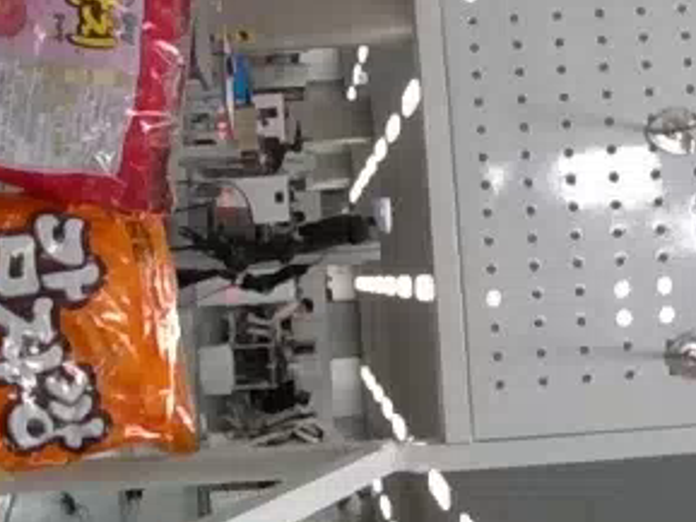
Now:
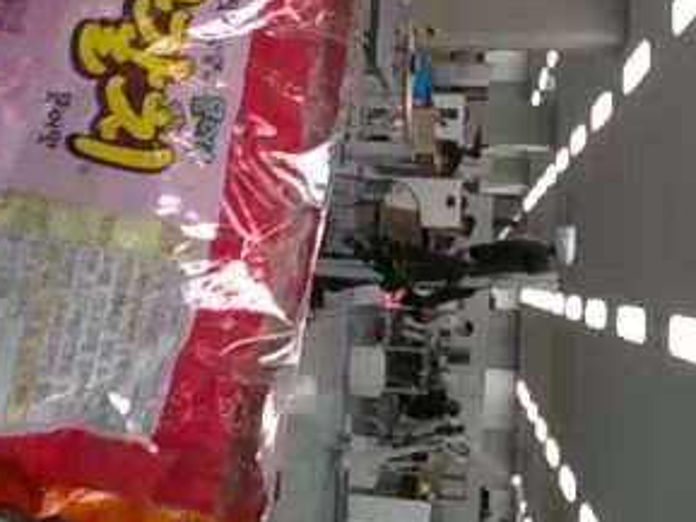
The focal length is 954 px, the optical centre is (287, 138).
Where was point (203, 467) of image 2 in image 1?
[141, 186]
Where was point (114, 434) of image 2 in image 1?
[99, 173]
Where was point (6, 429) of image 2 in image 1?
[50, 169]
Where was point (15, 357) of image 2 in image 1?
[52, 137]
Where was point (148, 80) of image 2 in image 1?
[101, 7]
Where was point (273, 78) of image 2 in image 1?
[157, 4]
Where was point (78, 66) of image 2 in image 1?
[67, 1]
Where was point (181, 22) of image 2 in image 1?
out of view
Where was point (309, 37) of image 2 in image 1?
out of view
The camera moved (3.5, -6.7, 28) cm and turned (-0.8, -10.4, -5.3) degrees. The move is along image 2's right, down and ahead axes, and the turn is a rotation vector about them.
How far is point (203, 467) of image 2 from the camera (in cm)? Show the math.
Match in image 1: (141, 186)
Lens distortion: small
Without the rotation = (141, 186) rotated by (0.8, 10.4, 5.3) degrees = (312, 167)
Shift in y = 167 - 467 = -300 px
Pixels from centre = 167 - 138 = 29 px
Depth = (focal length * move down - pixels from centre * move ahead) / shift = (954 * (-6.7) - 29 * 28) / (-300) = (-6391.8 - 812) / (-300) = -7203.8 / (-300) = 24.0 cm
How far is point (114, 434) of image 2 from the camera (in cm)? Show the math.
Match in image 1: (99, 173)
Lens distortion: small
Without the rotation = (99, 173) rotated by (0.8, 10.4, 5.3) degrees = (273, 150)
Shift in y = 150 - 434 = -284 px
Pixels from centre = 150 - 138 = 12 px
Depth = (focal length * move down - pixels from centre * move ahead) / shift = (954 * (-6.7) - 12 * 28) / (-284) = (-6391.8 - 336) / (-284) = -6727.8 / (-284) = 23.7 cm
